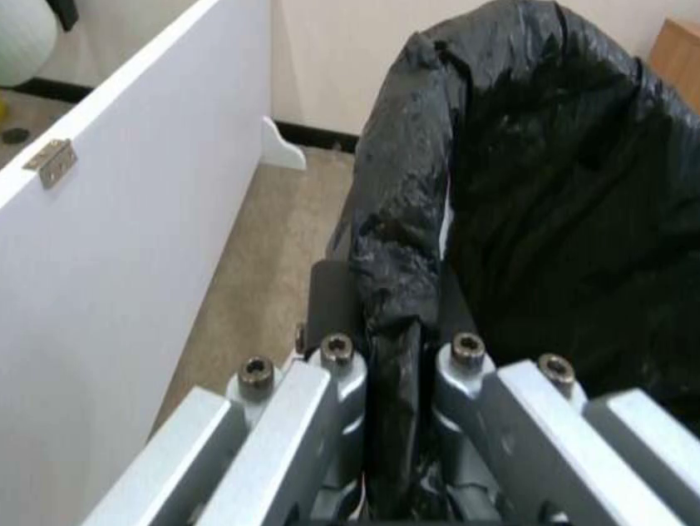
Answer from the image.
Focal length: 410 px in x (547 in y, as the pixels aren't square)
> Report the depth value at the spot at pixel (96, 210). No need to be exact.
42 cm.
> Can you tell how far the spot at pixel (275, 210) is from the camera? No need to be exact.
104 cm.
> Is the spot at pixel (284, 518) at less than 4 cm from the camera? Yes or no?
No.
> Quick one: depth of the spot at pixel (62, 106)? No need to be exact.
120 cm.
